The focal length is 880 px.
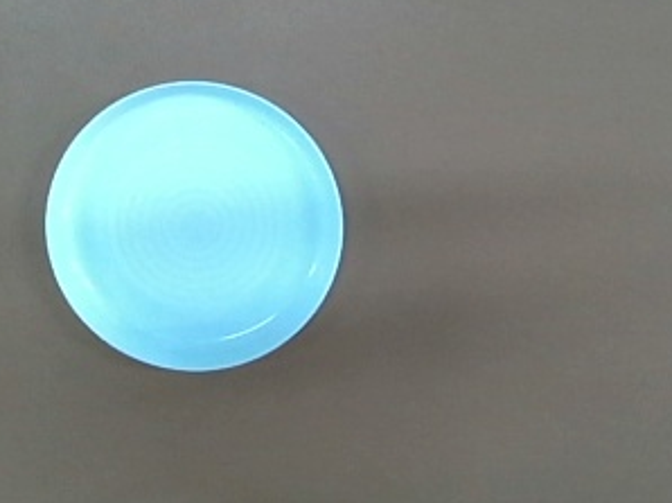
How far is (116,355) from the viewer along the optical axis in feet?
1.872

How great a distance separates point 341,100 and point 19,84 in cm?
20.0

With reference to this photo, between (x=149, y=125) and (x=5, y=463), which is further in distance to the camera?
(x=5, y=463)

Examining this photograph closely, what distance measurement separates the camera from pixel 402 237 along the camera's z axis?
0.572 m

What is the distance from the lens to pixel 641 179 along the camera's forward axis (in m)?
0.578

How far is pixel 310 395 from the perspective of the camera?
1.936 ft

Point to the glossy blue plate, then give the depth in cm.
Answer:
(195,226), 55.3 cm

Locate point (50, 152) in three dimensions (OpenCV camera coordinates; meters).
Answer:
(-0.179, -0.062, 0.537)

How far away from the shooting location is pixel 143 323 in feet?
1.845

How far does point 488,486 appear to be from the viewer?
61.9cm

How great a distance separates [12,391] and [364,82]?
1.004 feet

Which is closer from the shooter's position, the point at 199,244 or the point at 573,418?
the point at 199,244

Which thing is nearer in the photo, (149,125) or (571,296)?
(149,125)

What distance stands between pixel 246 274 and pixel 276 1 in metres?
0.173

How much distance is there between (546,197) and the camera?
0.575 metres

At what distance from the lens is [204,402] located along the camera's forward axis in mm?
584

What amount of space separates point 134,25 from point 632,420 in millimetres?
426

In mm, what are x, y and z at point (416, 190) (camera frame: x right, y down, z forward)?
(51, -39, 565)
